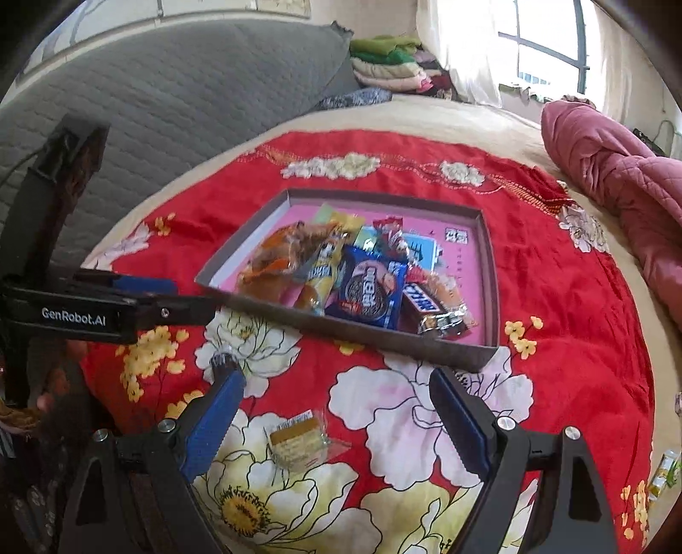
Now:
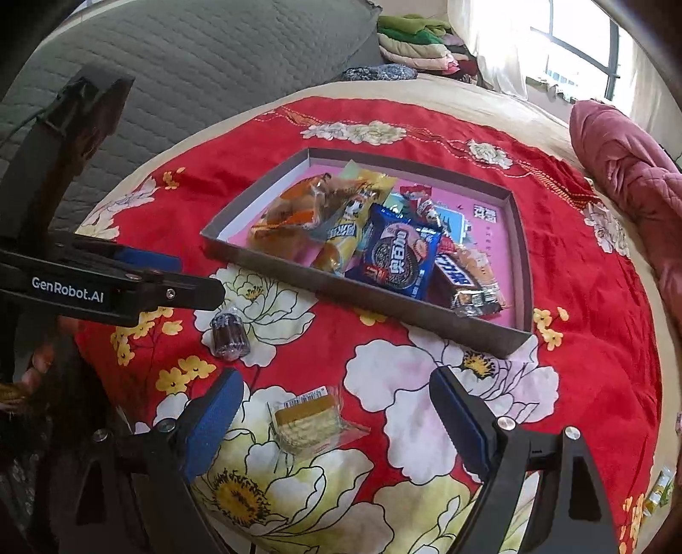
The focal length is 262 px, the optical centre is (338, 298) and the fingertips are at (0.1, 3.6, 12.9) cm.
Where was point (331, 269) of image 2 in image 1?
[311, 308]
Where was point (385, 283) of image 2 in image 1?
[359, 316]
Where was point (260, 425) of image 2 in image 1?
[258, 447]
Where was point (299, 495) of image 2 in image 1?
[294, 504]
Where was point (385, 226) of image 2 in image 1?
[355, 264]
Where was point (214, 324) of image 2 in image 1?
[213, 362]
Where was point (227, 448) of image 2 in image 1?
[231, 467]
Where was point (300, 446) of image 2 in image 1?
[292, 461]
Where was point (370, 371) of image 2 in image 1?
[351, 394]
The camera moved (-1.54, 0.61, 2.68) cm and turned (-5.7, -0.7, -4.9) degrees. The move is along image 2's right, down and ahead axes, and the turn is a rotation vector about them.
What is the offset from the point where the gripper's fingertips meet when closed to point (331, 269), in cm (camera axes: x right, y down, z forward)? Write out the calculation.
Same point in image 1: (311, 308)
Lens distortion: small
With the camera's turn undone = (311, 308) rotated by (5.7, 0.7, 4.9) degrees = (315, 280)
Shift in x = 315 - 331 = -16 px
Pixels from centre = 315 - 338 = -23 px
Depth = (focal length * move right - pixels from centre * move ahead) / shift = (262 * (-1.54) - (-23) * 2.68) / (-16) = (-403.48 - (-61.64)) / (-16) = -341.84 / (-16) = 21.4 cm
Right of the camera = (x - centre x) * depth / focal length = (331 - 338) * 21.4 / 262 = -0.6 cm
Down from the camera = (y - centre y) * depth / focal length = (269 - 298) * 21.4 / 262 = -2.4 cm
Offset = (right, down, depth) - fingertips = (-0.6, -2.4, 21.4) - (0.1, 3.6, 12.9) = (-0.7, -6.0, 8.5) cm
Is that point where the fingertips would close? no
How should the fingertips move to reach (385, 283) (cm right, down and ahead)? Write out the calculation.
Same point in image 1: (359, 316)
Lens distortion: small
With the camera's turn undone = (359, 316) rotated by (5.7, 0.7, 4.9) degrees = (362, 292)
Shift in x = 362 - 385 = -23 px
Pixels from centre = 362 - 338 = 24 px
Depth = (focal length * move right - pixels from centre * move ahead) / shift = (262 * (-1.54) - 24 * 2.68) / (-23) = (-403.48 - 64.32) / (-23) = -467.8 / (-23) = 20.3 cm
Right of the camera = (x - centre x) * depth / focal length = (385 - 338) * 20.3 / 262 = 3.6 cm
Down from the camera = (y - centre y) * depth / focal length = (283 - 298) * 20.3 / 262 = -1.2 cm
Offset = (right, down, depth) - fingertips = (3.6, -1.2, 20.3) - (0.1, 3.6, 12.9) = (3.5, -4.8, 7.4) cm
Is that point where the fingertips would close? no
